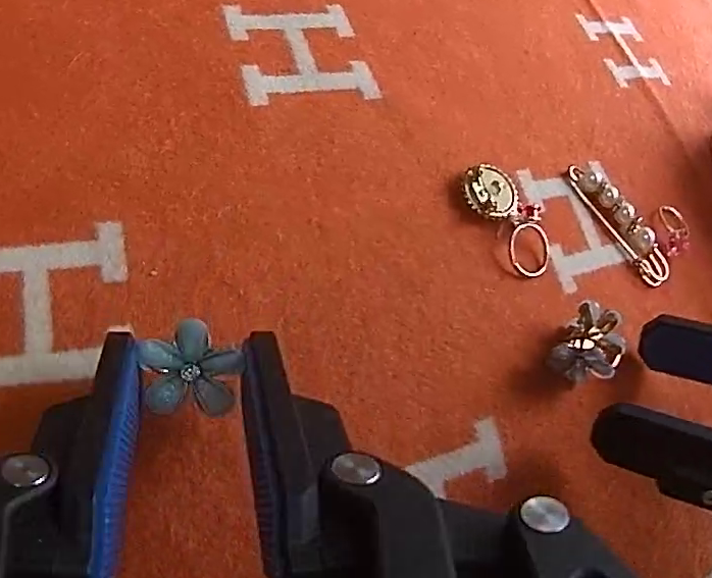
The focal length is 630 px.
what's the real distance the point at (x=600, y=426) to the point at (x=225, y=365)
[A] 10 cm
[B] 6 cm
A
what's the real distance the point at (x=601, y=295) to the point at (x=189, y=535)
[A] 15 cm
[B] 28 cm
A
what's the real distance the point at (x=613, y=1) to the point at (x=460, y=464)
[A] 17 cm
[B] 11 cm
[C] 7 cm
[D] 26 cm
D
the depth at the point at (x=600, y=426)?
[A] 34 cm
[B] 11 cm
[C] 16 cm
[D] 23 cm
C
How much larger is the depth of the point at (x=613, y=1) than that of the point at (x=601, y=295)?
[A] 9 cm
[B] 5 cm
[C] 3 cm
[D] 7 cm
A
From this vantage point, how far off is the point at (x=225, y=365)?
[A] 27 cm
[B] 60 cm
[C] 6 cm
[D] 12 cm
D
